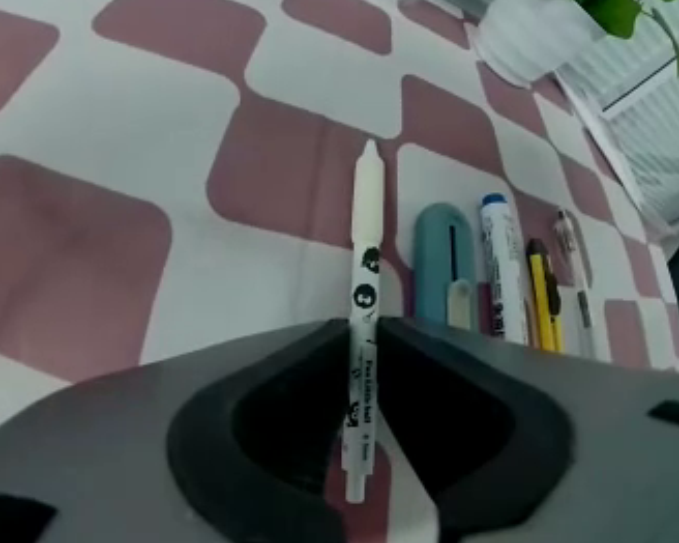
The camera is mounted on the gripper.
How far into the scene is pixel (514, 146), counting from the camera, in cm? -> Roughly 20.6 cm.
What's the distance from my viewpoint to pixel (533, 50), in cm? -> Roughly 19.0 cm.
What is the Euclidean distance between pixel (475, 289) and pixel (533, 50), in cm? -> Roughly 22.3 cm.
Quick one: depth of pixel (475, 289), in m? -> Roughly 0.136 m.
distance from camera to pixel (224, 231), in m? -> Roughly 0.114 m.
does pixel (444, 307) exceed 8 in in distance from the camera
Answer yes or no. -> No.
